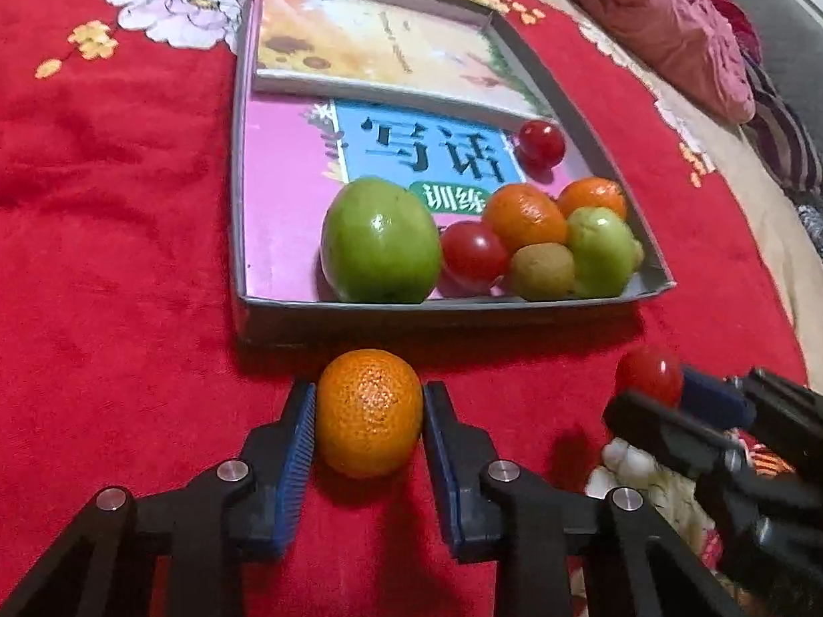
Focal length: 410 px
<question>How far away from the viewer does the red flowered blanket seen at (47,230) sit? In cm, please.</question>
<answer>13.5</answer>
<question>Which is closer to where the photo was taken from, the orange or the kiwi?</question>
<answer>orange</answer>
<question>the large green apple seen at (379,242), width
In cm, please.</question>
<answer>4.1</answer>
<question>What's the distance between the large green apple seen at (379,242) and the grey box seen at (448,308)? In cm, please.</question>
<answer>3.1</answer>
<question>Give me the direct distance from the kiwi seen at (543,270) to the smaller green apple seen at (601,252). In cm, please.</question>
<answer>4.2</answer>
